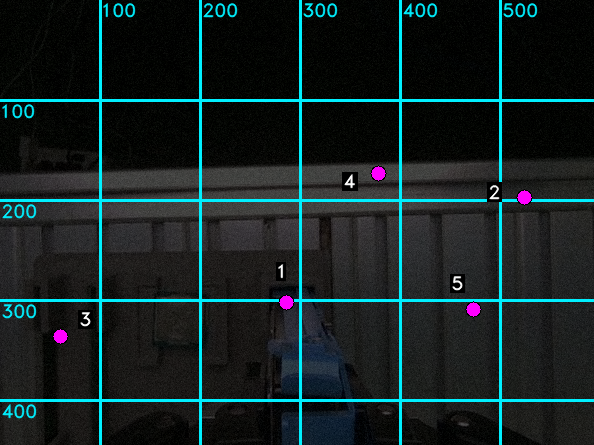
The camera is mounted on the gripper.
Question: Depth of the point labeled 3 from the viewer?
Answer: 11.2 inches

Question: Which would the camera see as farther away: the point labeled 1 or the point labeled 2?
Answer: the point labeled 2

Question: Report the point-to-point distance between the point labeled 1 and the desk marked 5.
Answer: 6.4 inches

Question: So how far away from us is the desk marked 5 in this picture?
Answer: 12.1 inches

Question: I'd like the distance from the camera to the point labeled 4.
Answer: 11.9 inches

